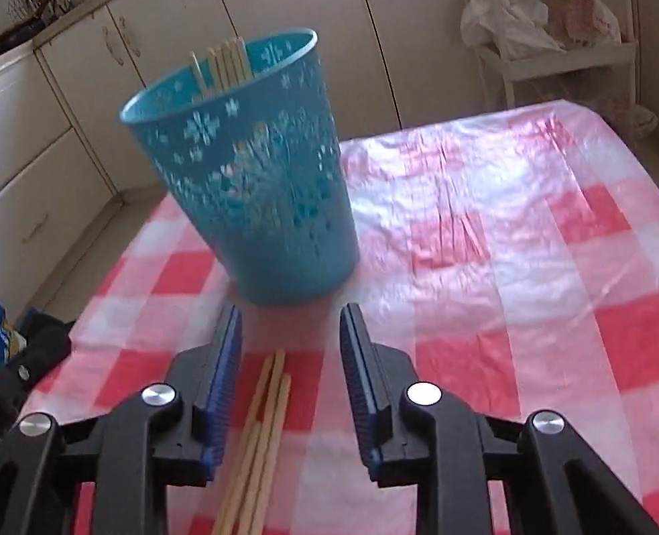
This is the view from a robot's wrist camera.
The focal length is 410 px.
Q1. Any idea how far the teal perforated bin at column 249, row 184 is from the point at column 161, row 468 (cm)? Just the number.
A1. 16.3

Q2. From this vantage point, how far off is the teal perforated bin at column 249, row 184 (cm)? Just the number.
A2. 20.7

Q3. Looking at this photo, is the loose chopsticks at column 252, row 472 or the point at column 318, row 285 farther from where the picture was taken?
A3. point at column 318, row 285

Q4. Where along the depth axis is the checked desk at column 590, row 304, counting from the camera (cm)? Just the number.
A4. 20.6

Q5. Which one is closer to the lens, the point at column 300, row 100 or the point at column 514, row 464, in this image?
A5. point at column 514, row 464

